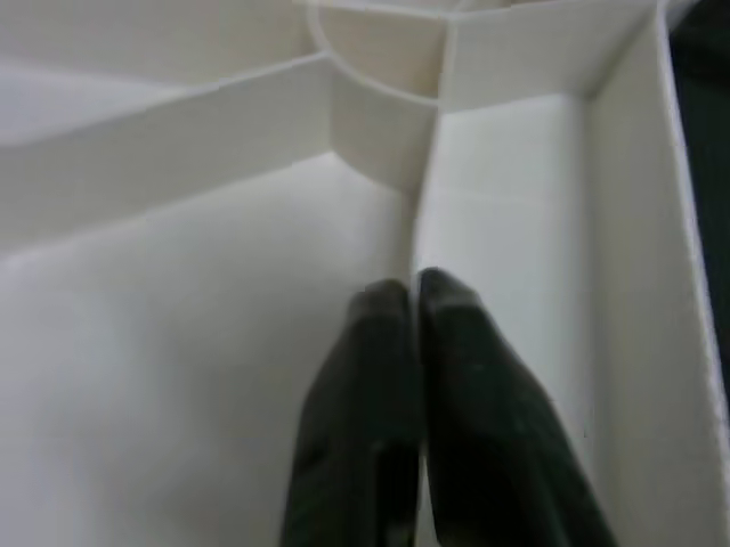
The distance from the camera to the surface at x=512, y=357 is 67 millimeters.
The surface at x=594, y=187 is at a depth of 132 millimeters.
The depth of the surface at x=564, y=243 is 125 millimeters.
